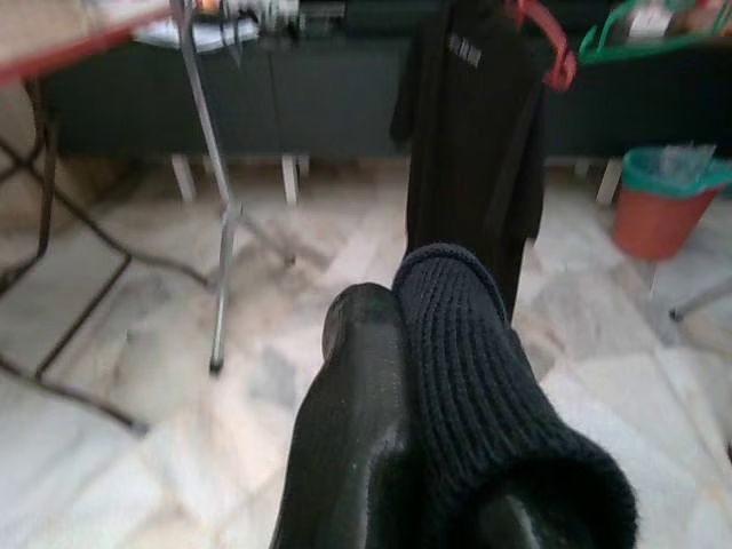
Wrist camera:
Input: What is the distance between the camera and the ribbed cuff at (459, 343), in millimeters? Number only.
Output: 68
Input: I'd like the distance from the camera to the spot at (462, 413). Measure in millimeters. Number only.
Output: 66
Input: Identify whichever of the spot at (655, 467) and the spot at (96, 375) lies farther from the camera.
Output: spot at (96, 375)
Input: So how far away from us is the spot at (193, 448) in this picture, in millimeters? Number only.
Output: 884
